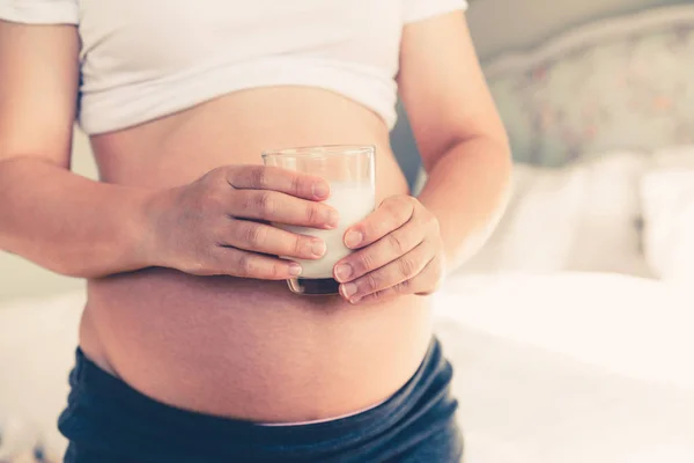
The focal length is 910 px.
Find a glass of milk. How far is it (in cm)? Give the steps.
Pixel: (341, 198)
Edges: (319, 294), (337, 145)
Apparent size = sqrt((337 - 319)^2 + (294 - 145)^2) = 150 px
Real size: about 10.5 cm
Distance = focal length * real size / apparent size = 910 * 10.5 / 150 = 63.7 cm
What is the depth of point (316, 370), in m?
0.72
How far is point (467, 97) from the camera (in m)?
0.88
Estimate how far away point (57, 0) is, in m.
0.77
